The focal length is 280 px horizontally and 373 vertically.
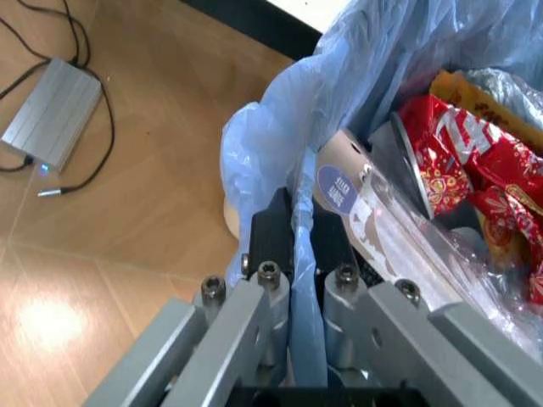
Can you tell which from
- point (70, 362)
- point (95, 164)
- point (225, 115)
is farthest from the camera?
point (225, 115)

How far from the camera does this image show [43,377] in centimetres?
66.3

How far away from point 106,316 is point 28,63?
624 millimetres

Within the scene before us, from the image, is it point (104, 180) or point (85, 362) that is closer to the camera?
point (85, 362)

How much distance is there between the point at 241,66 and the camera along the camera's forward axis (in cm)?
118.8

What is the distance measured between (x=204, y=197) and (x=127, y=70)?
429 mm

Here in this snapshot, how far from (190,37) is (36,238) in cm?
75.2

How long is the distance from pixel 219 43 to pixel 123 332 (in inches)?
35.31

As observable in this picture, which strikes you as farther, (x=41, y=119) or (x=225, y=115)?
(x=225, y=115)

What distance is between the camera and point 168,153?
94.7 centimetres

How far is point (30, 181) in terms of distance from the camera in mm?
754

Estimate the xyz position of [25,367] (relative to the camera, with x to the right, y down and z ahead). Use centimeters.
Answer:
(-58.8, 28.9, 65.5)

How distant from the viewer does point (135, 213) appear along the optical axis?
0.85 metres

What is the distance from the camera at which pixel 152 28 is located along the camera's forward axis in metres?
1.05

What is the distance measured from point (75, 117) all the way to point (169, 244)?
39.2 centimetres

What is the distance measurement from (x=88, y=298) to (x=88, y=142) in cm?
35.8

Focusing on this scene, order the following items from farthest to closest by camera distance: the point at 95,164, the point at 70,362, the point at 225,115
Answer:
the point at 225,115 → the point at 95,164 → the point at 70,362

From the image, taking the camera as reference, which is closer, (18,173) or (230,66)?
(18,173)

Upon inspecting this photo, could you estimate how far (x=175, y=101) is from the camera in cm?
101.0

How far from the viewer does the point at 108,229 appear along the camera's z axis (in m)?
0.81

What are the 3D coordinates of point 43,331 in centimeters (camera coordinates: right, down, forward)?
(-57.0, 23.7, 68.5)

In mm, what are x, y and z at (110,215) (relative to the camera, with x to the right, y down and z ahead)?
(-479, 23, 819)

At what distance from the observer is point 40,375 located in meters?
0.66
